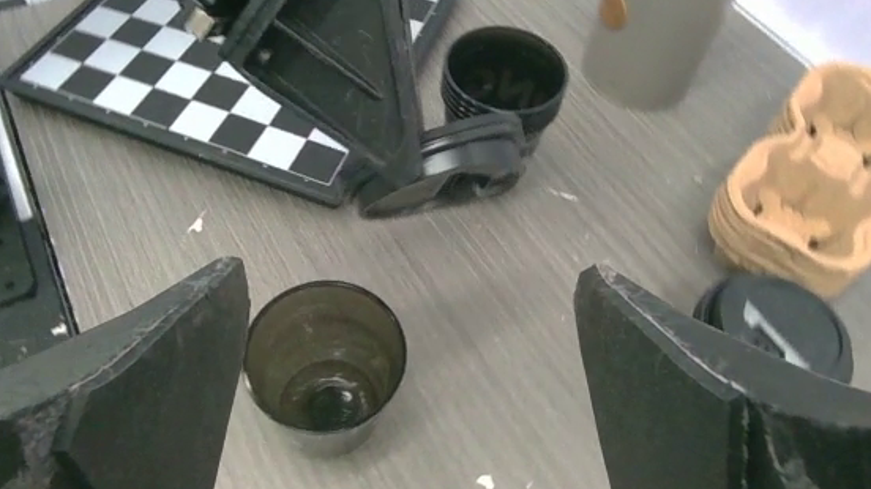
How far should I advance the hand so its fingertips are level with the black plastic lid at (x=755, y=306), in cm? 12.2
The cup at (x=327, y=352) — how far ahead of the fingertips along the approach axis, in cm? 12.0
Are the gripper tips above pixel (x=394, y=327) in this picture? Yep
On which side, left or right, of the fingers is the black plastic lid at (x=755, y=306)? right
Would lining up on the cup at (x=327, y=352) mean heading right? Nope
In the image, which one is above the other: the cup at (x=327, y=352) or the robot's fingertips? The robot's fingertips
